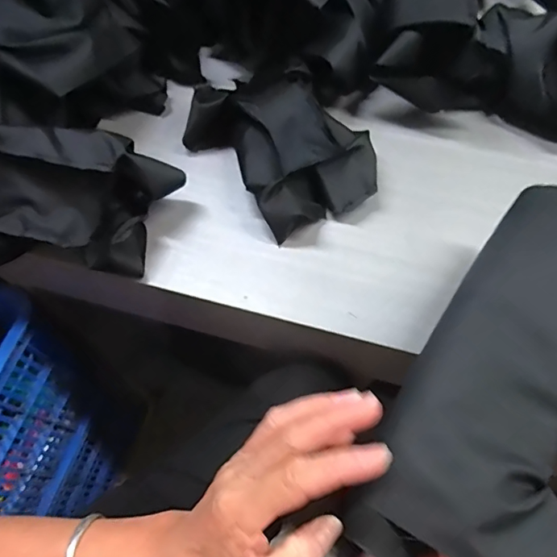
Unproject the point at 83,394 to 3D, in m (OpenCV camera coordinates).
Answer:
(-0.344, 0.205, 0.837)

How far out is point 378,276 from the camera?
0.486 meters

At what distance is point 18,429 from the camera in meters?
0.681

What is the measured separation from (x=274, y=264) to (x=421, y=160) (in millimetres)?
211

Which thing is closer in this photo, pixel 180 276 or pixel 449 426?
pixel 449 426

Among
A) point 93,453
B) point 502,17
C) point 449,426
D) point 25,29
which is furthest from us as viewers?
point 93,453

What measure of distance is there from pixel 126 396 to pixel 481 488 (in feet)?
2.607

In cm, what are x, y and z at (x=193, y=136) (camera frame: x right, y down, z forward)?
(-9.5, -16.0, 53.5)

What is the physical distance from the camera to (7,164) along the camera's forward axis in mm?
439

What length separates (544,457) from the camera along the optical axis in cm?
30.6

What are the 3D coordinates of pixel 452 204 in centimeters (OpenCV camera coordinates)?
(19.0, -8.1, 51.5)

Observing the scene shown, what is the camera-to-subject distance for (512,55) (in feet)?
1.681

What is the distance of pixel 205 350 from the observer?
3.329ft

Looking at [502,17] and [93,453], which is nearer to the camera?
[502,17]

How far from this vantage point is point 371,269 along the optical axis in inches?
19.24

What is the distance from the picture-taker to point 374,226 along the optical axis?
50.6cm

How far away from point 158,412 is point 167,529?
82.0 centimetres

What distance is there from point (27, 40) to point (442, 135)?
1.445 ft

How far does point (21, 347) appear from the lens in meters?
0.621

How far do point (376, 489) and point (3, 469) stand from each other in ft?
2.000

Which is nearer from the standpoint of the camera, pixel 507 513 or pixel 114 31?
pixel 507 513

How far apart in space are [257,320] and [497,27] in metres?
0.435

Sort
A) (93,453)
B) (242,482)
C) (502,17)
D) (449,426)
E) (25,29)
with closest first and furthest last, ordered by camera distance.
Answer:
(242,482)
(449,426)
(25,29)
(502,17)
(93,453)
